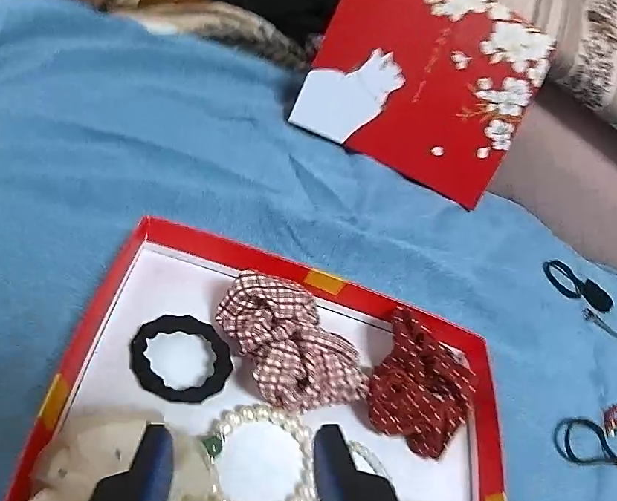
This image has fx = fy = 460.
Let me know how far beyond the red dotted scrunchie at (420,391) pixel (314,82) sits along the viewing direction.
19.9 centimetres.
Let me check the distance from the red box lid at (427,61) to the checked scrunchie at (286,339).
35.2 centimetres.
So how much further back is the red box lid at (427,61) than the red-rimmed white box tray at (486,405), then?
15.6 centimetres.
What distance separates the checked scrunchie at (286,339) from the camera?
24.5 centimetres.
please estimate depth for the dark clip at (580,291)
48.3 centimetres.
